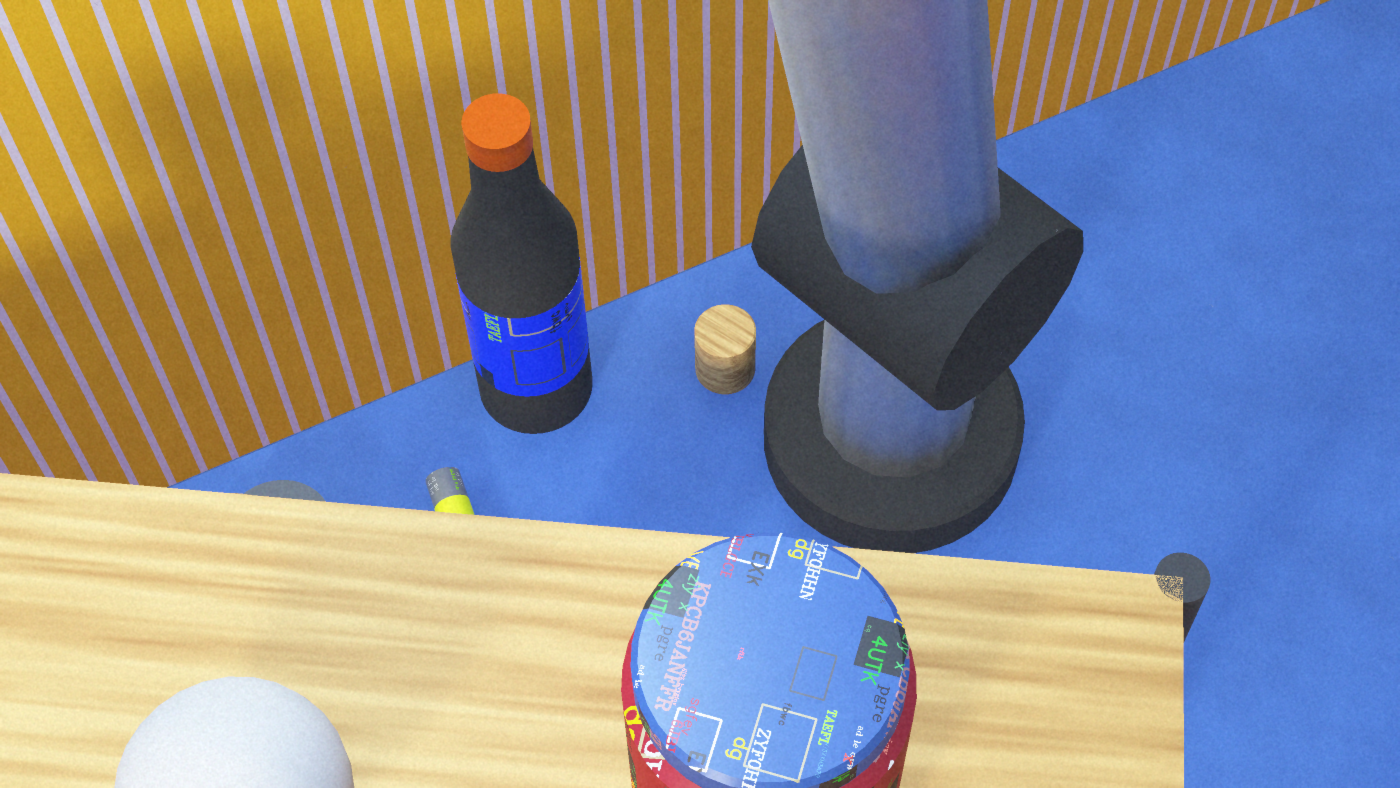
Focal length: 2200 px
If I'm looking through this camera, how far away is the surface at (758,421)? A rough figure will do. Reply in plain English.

Depth: 1147 mm.

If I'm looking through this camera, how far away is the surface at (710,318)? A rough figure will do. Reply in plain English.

Looks like 1131 mm.

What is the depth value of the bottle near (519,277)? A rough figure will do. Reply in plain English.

1019 mm.

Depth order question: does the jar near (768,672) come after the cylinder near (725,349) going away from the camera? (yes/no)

no

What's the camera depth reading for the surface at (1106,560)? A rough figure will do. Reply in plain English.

Roughly 1106 mm.

